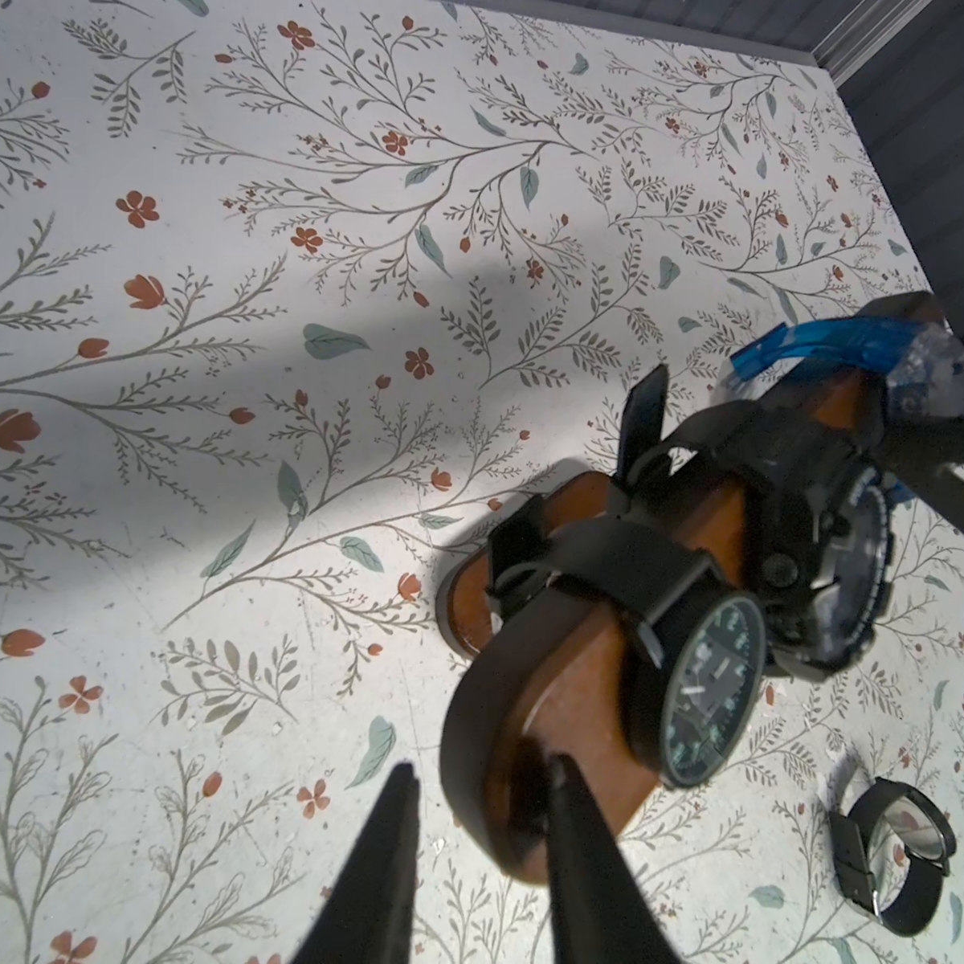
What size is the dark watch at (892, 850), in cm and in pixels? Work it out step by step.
Physical size: about 7.0 cm
Edges: (854, 902), (930, 800)
Size in the image = sqrt((930 - 854)^2 + (902 - 800)^2) = 127 px
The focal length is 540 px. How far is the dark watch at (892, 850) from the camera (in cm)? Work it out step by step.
Distance = focal length * physical size / size in the image = 540 * 7.0 / 127 = 29.8 cm
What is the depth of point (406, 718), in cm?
23.6
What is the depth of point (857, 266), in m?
0.51
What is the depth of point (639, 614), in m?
0.10
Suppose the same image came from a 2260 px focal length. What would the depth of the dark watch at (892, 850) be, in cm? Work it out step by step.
Distance = focal length * physical size / size in the image = 2260 * 7.0 / 127 = 124.6 cm
